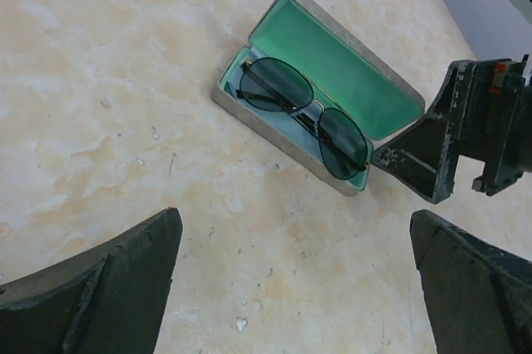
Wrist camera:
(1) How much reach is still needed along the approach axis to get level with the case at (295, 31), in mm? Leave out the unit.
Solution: 214
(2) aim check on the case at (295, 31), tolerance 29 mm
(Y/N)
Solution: N
